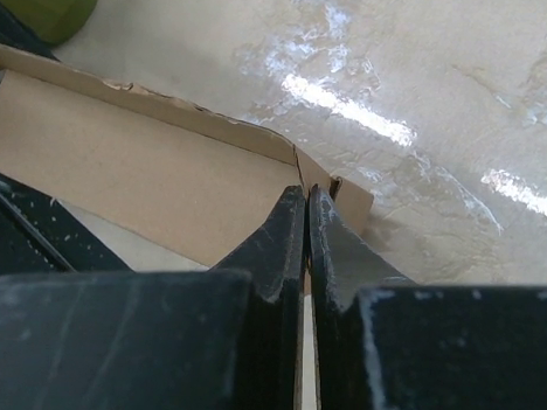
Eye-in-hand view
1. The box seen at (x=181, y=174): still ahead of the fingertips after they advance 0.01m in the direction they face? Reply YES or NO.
YES
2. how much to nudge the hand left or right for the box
0.052m to the left
